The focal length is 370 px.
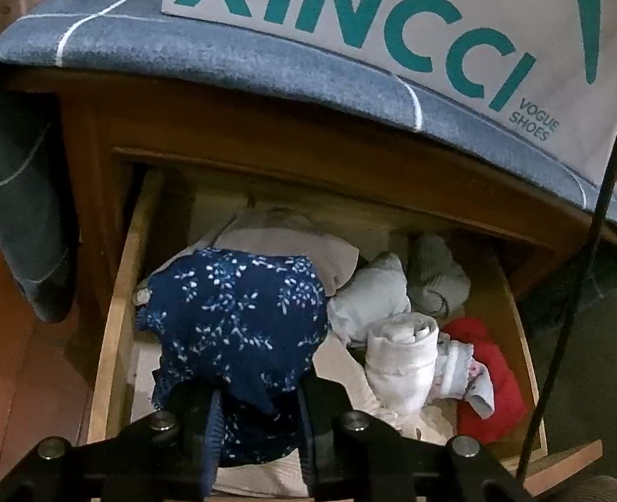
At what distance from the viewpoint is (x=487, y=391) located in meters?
0.272

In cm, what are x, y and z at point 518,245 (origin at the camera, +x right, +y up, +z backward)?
(23.1, 0.6, -35.2)

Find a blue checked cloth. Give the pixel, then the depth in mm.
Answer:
(204,63), 99 mm

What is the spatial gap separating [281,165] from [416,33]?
0.330 ft

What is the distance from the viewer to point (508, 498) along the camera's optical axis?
2.06 inches

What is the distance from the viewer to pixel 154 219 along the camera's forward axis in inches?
11.22

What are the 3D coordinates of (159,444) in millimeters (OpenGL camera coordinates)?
(-32, -43, -68)

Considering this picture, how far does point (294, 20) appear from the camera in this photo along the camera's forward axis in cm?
12.6

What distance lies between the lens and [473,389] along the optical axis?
0.276m

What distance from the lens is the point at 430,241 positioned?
0.392 metres

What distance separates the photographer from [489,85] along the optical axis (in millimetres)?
147

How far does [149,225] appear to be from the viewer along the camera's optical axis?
0.266 metres

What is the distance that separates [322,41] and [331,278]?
15.3 cm

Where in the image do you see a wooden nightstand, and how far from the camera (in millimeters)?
(97, 152), 174 millimeters

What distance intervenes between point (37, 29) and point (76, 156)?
0.099 metres

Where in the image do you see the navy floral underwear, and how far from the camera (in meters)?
(239, 312), 0.100 meters

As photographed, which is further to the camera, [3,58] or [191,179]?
[191,179]

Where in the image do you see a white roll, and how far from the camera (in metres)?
(402,359), 0.248 metres

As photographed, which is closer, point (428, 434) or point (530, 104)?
point (530, 104)

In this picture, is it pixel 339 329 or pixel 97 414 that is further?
pixel 339 329

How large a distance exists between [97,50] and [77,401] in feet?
1.608

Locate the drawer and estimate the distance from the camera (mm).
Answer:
[112,342], 185 mm
